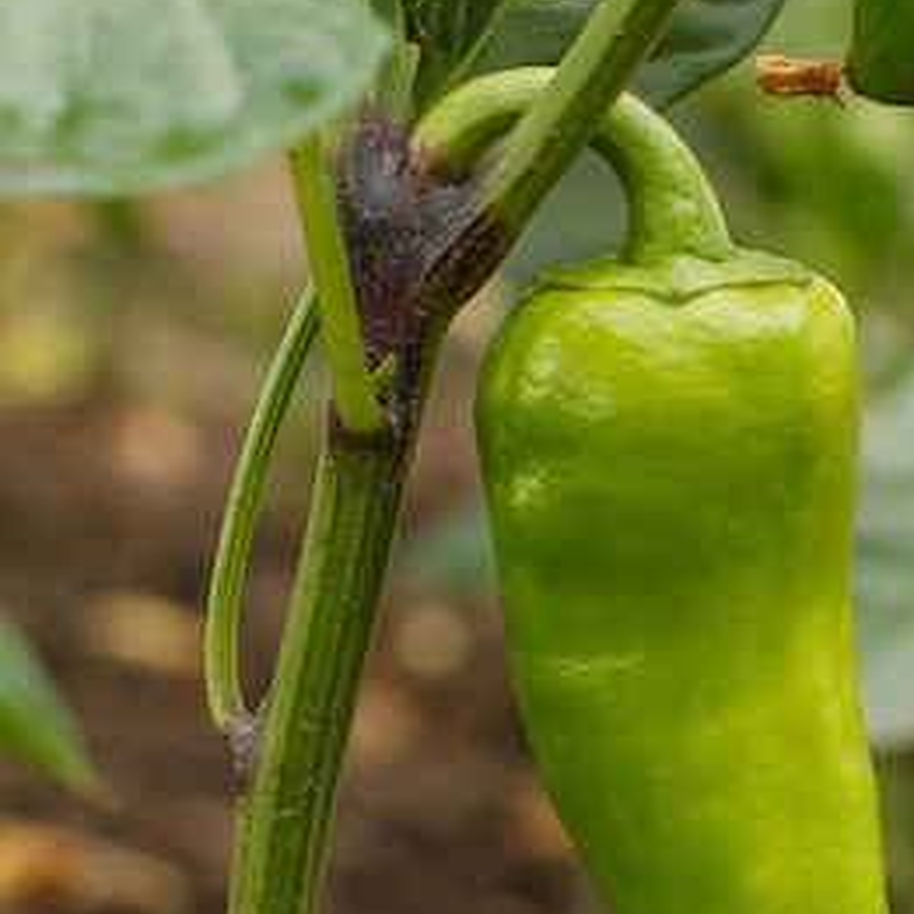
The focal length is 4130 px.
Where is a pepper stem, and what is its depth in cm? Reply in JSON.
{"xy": [530, 180], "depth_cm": 46.2}
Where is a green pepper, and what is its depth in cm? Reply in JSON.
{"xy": [698, 660], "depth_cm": 47.9}
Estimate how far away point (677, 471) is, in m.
0.465
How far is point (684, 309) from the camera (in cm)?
46.5
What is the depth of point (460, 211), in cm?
46.9
